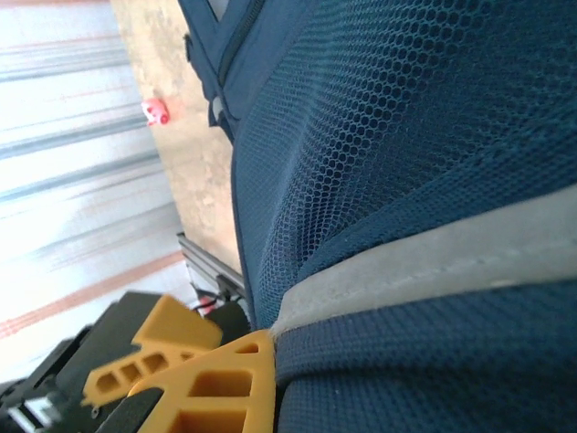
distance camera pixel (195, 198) 58 centimetres.
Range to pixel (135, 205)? That's 72 centimetres.
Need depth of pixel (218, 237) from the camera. Pixel (218, 237) sits about 55 centimetres away.
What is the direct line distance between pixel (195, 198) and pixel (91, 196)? Roughly 24 centimetres in a straight line.
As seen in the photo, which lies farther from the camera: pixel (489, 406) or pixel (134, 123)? Farther: pixel (134, 123)
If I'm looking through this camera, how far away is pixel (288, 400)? Looks like 6 centimetres.
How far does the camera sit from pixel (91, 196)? The camera is 67 centimetres from pixel (91, 196).
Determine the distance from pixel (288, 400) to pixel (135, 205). Close to 73 centimetres.
